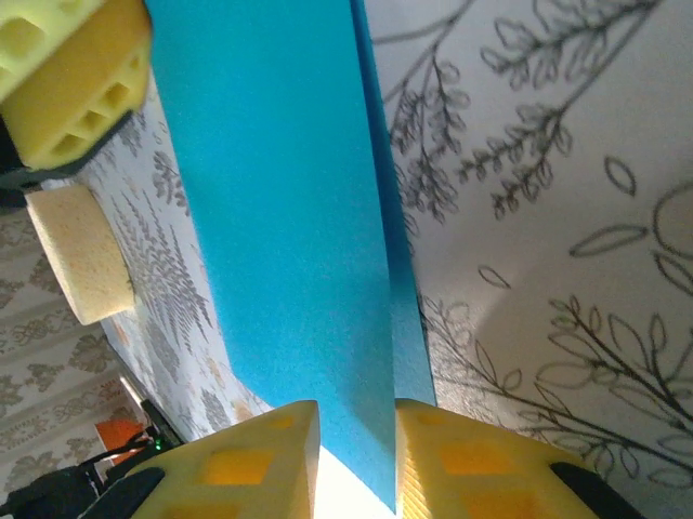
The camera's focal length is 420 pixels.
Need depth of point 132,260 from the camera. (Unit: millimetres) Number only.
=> 271
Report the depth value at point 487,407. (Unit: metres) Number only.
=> 0.08
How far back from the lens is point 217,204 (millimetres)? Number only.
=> 137
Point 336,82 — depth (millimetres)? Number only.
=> 76
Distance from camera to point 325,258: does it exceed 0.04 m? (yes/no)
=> yes
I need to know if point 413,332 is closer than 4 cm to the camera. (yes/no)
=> no
